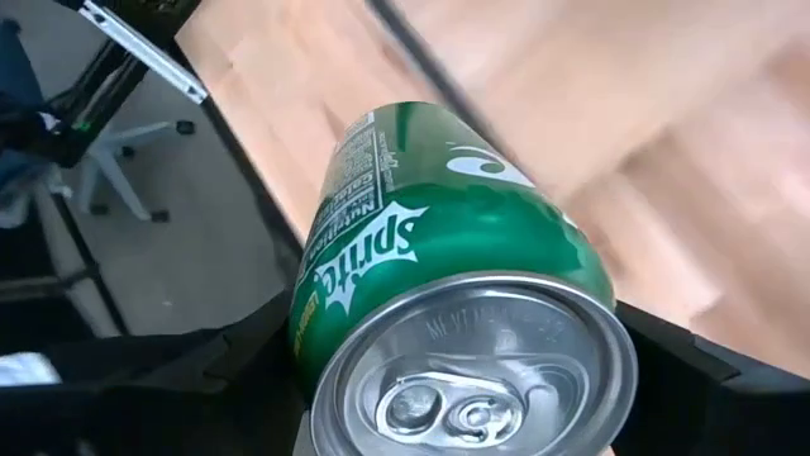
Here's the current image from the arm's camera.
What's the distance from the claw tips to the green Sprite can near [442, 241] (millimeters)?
It measures 48 millimeters.
